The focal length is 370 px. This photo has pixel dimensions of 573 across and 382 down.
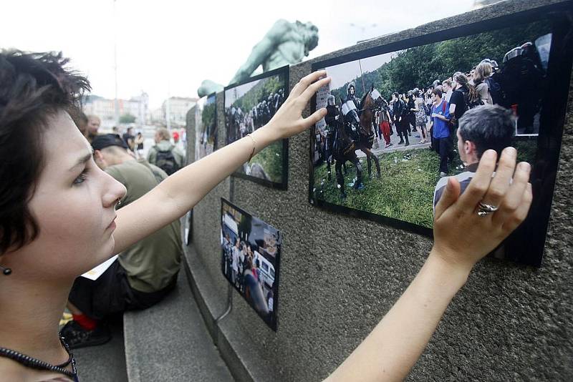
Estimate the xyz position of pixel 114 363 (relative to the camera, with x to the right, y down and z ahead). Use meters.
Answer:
(-1.51, 1.51, 3.24)

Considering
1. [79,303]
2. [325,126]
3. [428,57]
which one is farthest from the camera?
[79,303]

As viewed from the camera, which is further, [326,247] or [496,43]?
[326,247]

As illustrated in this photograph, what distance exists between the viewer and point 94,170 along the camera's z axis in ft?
3.50

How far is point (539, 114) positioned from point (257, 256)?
185 cm

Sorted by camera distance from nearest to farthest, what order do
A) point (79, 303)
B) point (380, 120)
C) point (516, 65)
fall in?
1. point (516, 65)
2. point (380, 120)
3. point (79, 303)

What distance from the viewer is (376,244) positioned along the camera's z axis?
4.77 feet

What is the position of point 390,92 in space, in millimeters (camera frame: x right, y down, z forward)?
(373, -353, 1324)

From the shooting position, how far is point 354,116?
1.52 metres

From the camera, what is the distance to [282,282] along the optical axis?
7.18ft

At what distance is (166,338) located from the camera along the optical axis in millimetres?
3168

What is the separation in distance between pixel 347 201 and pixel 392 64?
1.92 ft

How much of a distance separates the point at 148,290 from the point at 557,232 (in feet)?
11.2

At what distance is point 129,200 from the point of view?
3555 millimetres

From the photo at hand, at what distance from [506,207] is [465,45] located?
0.55 m

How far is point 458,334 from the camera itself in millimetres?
1175

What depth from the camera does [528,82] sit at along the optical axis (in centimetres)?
94

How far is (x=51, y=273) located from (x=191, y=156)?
475cm

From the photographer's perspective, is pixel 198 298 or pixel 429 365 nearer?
pixel 429 365

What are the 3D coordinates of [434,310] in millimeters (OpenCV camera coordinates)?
(330, 266, 824)

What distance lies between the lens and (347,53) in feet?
5.02

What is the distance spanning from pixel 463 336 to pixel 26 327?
4.38 ft
